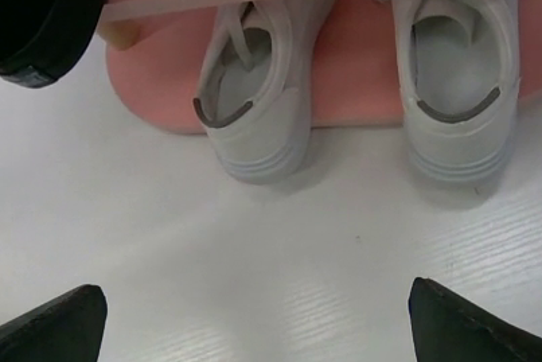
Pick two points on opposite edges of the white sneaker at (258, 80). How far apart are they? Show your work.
Real span ≈ 7.6 cm
Edge pixels: (202, 69), (309, 90)
Span in the image = √((309 − 202)² + (90 − 69)²) = 109 px
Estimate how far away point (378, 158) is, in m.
0.40
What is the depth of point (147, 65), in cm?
45.6
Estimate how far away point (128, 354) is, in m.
0.44
